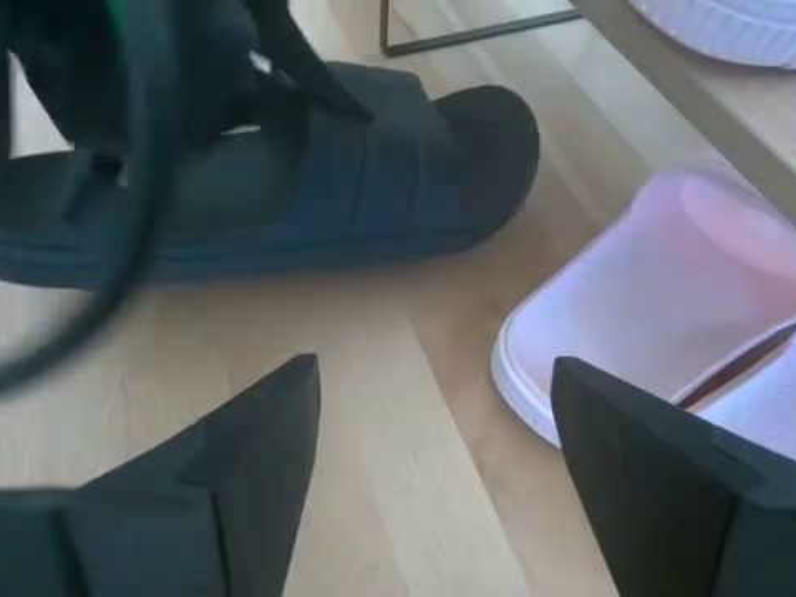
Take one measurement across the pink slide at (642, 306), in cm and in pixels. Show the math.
True span ~ 8.4 cm
Edge pixels: (586, 248), (709, 376)
Apparent span = sqrt((709 - 586)**2 + (376 - 248)**2) = 178 px
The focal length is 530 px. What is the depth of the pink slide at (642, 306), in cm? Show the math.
Depth = focal length * true span / apparent span = 530 * 8.4 / 178 = 25.0 cm
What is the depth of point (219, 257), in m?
0.231
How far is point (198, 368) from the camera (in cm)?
26.8
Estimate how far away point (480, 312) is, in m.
0.288
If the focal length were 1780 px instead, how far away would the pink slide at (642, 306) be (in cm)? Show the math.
Depth = focal length * true span / apparent span = 1780 * 8.4 / 178 = 84.0 cm
